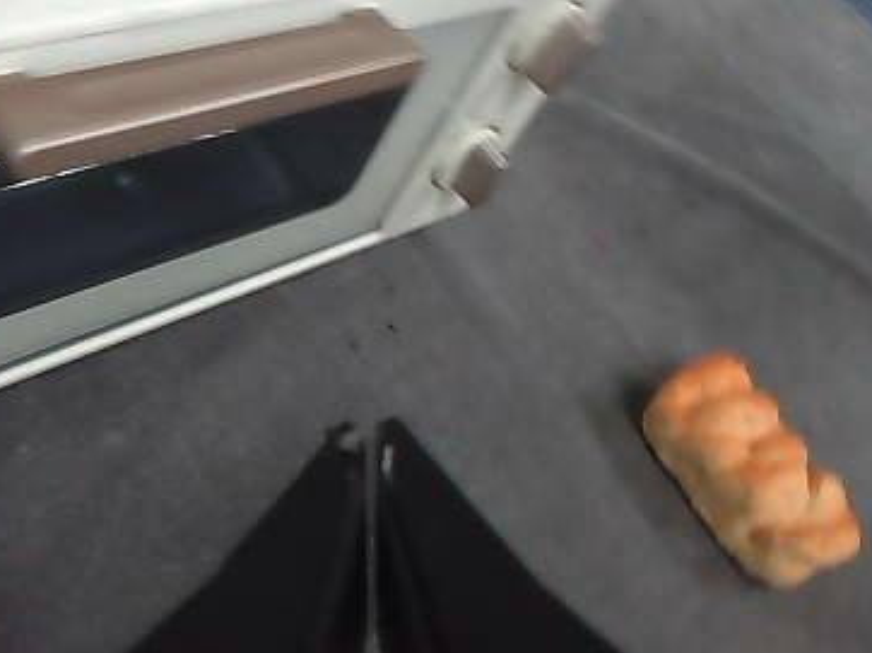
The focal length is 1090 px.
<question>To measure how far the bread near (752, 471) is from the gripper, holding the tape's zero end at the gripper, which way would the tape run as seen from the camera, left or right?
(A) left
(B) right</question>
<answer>B</answer>
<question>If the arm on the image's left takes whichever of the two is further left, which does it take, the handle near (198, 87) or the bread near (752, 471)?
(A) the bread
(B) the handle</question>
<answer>B</answer>
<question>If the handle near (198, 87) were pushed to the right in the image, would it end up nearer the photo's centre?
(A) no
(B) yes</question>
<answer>B</answer>
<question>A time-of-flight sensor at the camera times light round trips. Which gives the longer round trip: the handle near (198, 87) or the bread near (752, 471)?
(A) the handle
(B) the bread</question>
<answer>B</answer>
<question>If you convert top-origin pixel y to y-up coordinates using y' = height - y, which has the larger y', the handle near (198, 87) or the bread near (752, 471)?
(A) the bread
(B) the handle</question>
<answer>B</answer>
